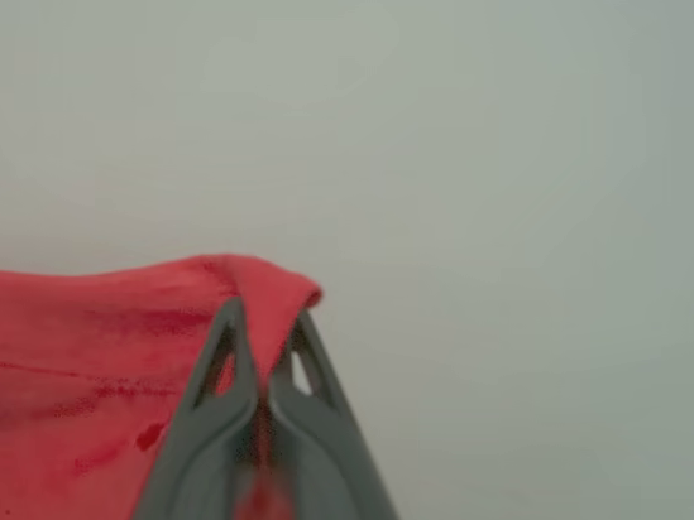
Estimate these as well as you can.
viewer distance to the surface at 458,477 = 13 inches
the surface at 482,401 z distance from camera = 13 inches
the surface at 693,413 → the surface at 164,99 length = 12 inches
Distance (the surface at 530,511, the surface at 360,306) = 6 inches
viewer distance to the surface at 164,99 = 11 inches
